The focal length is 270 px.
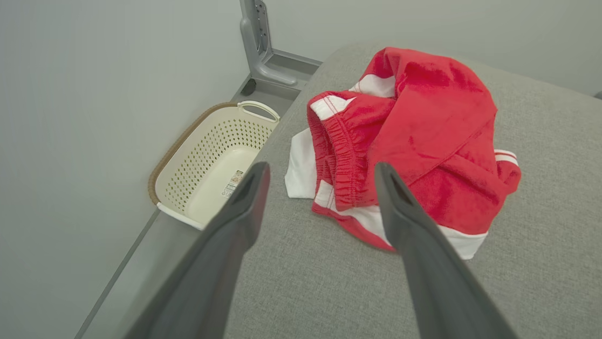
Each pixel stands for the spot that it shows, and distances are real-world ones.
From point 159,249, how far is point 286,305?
0.484m

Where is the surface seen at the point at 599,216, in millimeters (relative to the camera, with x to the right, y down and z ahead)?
(318, 51, 254)

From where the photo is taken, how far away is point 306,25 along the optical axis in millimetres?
790

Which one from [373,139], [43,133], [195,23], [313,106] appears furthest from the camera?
[195,23]

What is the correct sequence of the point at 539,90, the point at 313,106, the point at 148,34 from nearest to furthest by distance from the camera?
the point at 313,106
the point at 539,90
the point at 148,34

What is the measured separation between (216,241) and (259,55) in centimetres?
90.3

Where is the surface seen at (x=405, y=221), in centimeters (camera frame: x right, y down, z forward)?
(3.1, 1.5, 7.7)

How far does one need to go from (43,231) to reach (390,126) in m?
0.485

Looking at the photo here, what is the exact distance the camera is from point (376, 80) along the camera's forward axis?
30.0 centimetres

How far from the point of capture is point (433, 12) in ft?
2.025

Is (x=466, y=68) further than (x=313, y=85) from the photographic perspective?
No

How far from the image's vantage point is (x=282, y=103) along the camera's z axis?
2.878ft

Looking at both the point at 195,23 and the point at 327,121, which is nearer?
the point at 327,121

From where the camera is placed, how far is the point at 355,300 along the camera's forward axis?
0.782 feet

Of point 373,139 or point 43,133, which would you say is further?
point 43,133

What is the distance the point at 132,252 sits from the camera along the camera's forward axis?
1.800 ft

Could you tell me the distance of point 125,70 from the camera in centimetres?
42.8

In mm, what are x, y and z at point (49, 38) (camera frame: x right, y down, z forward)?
(-312, -162, 315)

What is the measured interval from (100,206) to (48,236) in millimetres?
83

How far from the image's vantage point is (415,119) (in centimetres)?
22.0

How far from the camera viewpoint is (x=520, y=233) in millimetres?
252

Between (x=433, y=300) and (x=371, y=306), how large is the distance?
19.7 centimetres

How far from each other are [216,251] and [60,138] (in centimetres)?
43.5
